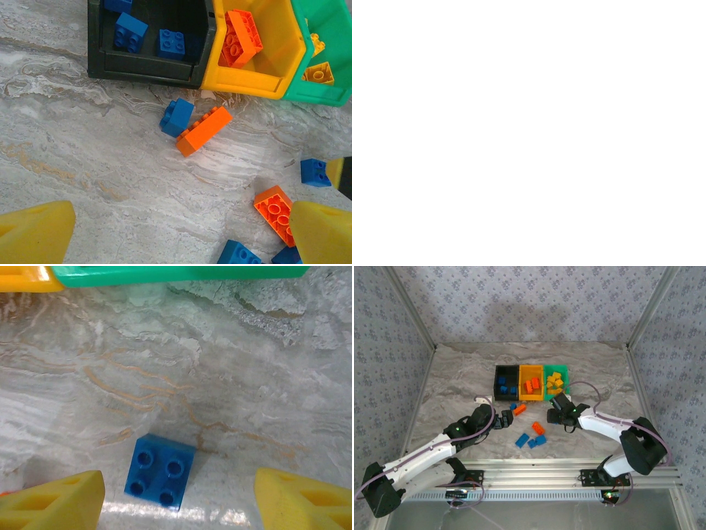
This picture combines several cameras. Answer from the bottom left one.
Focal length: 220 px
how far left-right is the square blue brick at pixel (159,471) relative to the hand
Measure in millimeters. Best guess: 10mm left.
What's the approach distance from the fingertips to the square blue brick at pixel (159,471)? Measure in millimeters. Around 17mm forward.
